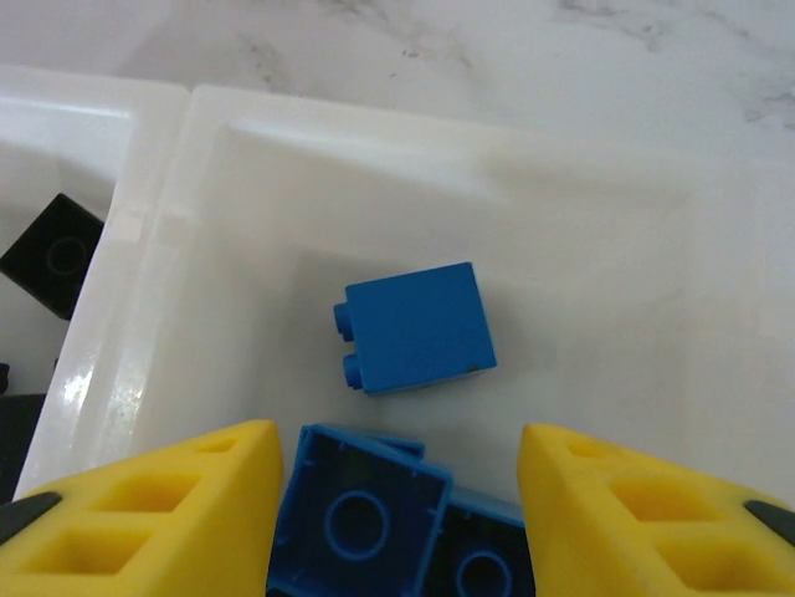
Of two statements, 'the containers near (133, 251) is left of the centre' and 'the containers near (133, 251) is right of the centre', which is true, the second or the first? the first
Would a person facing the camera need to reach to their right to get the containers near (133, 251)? yes
